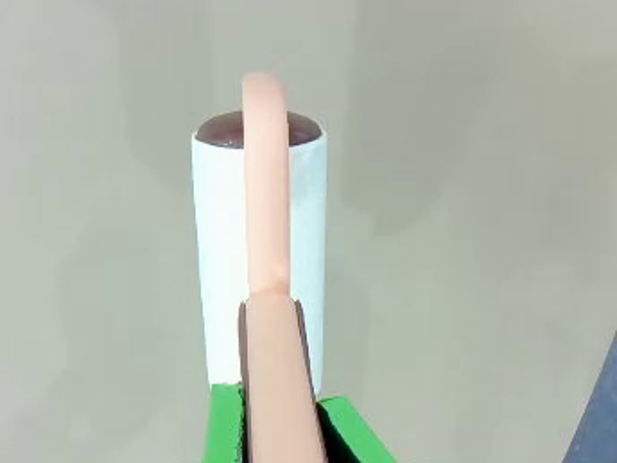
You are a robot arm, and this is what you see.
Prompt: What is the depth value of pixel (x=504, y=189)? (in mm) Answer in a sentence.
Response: Relative to the camera, pixel (x=504, y=189) sits at a depth of 358 millimetres.

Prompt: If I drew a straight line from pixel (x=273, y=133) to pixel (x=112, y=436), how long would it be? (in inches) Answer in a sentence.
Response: Pixel (x=112, y=436) lies at a distance from pixel (x=273, y=133) of about 12.1 inches.

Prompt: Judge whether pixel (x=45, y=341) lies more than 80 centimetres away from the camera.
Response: No.

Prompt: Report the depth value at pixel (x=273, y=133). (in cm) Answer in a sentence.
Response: The depth of pixel (x=273, y=133) is 17.8 centimetres.

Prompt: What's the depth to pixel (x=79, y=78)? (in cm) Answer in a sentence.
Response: The camera sees pixel (x=79, y=78) at a depth of 35.4 centimetres.

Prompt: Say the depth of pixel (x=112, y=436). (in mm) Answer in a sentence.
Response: Pixel (x=112, y=436) is at a depth of 408 millimetres.

